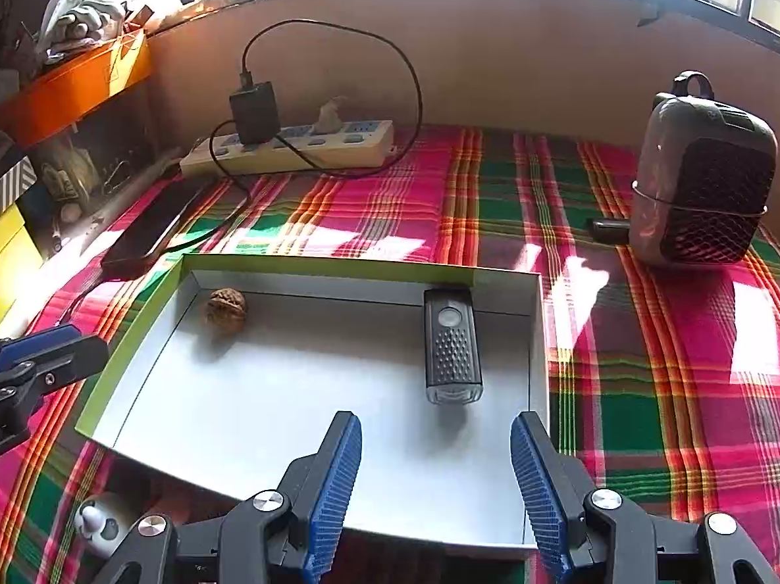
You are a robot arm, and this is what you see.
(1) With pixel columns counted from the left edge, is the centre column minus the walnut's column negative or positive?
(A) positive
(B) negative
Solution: A
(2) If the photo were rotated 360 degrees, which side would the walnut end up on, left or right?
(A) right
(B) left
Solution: B
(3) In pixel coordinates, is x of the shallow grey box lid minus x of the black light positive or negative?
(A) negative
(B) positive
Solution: A
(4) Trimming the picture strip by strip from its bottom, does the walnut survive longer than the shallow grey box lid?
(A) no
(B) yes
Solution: B
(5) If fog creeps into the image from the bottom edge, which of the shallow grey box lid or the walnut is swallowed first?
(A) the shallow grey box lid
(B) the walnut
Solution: A
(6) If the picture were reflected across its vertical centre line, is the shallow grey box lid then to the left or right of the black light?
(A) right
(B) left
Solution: A
